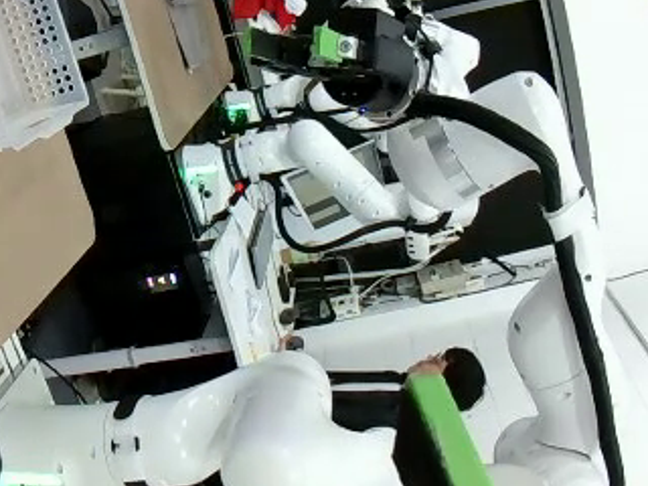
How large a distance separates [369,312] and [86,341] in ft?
8.030

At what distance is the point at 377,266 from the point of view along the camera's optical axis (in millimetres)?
4644

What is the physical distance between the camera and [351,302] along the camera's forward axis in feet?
15.411

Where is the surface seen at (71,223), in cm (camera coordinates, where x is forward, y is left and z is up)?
(84.1, 30.0, 2.1)

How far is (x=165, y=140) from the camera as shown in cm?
172.8

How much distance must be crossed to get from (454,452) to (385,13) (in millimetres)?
566

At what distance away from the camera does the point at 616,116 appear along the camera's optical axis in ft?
13.887

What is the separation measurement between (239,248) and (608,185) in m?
3.092

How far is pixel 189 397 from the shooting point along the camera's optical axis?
801 millimetres

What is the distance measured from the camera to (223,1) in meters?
3.776

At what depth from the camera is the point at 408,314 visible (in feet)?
15.229

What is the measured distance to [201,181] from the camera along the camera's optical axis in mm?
1836

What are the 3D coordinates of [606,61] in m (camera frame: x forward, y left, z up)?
(4.118, -1.728, 1.047)

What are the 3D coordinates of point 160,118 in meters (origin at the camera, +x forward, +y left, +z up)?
(1.734, 0.392, 0.302)

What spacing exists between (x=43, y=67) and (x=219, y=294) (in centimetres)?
116.0

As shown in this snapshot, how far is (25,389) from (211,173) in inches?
40.69

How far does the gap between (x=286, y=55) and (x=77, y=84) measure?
311 mm

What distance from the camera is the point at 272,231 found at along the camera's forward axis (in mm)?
2526
